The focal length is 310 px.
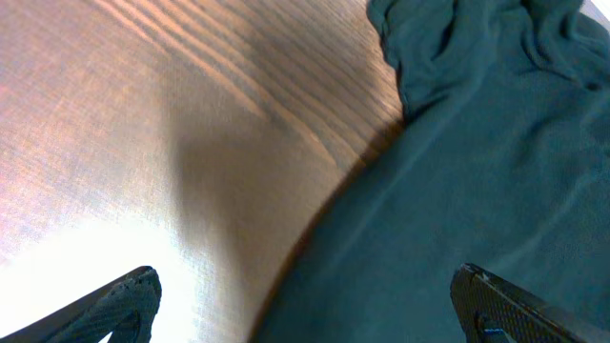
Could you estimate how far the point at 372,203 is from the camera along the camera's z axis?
0.24m

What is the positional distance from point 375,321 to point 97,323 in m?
0.21

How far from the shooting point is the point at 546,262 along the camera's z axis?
0.31 m

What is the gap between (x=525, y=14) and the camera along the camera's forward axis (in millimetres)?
319

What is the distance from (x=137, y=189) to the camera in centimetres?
18.8

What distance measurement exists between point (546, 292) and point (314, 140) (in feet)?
0.93

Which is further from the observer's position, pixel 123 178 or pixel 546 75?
pixel 546 75

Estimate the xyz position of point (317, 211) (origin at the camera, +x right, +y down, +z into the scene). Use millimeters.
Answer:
(8, 29, 228)

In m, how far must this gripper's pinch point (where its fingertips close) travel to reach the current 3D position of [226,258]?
0.12

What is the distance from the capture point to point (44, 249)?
17.0 cm

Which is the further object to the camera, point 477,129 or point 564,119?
point 564,119

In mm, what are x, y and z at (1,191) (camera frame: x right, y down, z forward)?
(-165, 11, 166)

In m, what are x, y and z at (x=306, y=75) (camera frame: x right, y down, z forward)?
(-0.001, -0.072, 0.232)

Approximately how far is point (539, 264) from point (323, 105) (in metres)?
0.27

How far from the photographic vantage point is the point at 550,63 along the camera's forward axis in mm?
329

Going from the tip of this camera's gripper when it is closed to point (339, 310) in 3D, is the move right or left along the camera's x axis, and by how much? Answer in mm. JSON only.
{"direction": "right", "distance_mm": 25}

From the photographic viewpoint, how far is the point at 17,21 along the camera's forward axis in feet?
0.57

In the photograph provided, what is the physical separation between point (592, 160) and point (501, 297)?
15.27 inches

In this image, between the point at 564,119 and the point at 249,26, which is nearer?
the point at 249,26

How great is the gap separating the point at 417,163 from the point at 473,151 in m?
0.07

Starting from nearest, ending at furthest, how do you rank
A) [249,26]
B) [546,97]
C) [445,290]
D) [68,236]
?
[68,236] → [249,26] → [445,290] → [546,97]

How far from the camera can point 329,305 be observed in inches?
8.87

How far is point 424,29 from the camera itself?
10.75 inches

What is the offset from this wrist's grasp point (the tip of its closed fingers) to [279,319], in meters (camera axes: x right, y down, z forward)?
(-0.018, 0.068, 0.117)

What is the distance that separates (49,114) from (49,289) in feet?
0.32

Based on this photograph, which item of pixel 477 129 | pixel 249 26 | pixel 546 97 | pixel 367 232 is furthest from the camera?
pixel 546 97

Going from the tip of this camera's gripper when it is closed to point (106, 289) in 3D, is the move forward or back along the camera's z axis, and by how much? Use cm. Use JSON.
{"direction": "back", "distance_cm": 2.1}
